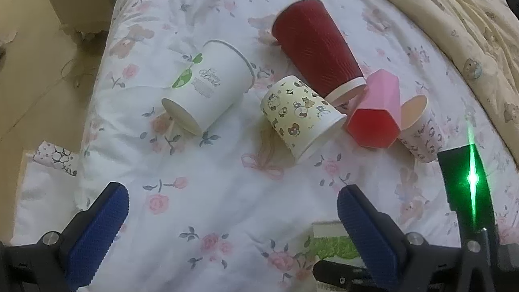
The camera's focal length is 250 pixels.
Prompt: How far should the jaws open to grab the cartoon-print cup at pixel <305, 120>?
Response: 2.1 inches

Prompt: how far is it the small printed cup at pixel <220, 74> to the red ribbed cup at pixel <305, 30>
Response: 4.9 inches

Prompt: Which is the more faraway one, the red ribbed cup at pixel <305, 30> or the small printed cup at pixel <220, 74>?
Response: the red ribbed cup

Prompt: What's the z-distance of the cartoon-print cup at pixel <305, 120> from the camera?
Response: 8.5 inches

